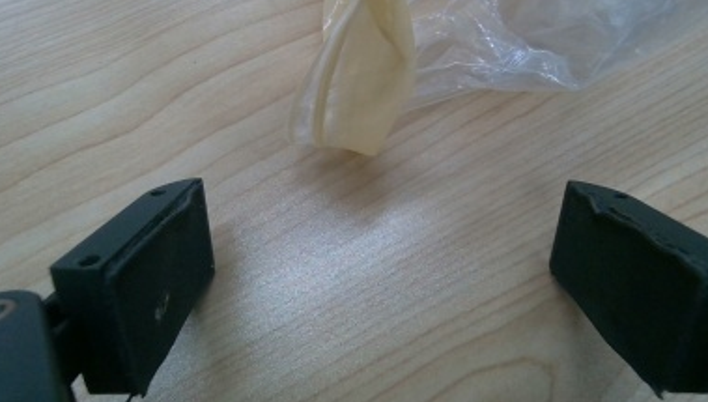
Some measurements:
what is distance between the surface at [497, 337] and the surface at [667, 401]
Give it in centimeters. 4 cm
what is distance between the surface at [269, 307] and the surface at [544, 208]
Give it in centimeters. 8 cm
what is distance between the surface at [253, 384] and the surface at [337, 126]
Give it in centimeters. 6 cm
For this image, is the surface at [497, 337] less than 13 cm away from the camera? Yep
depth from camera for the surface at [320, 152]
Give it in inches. 5 in
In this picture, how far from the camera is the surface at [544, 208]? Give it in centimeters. 11 cm
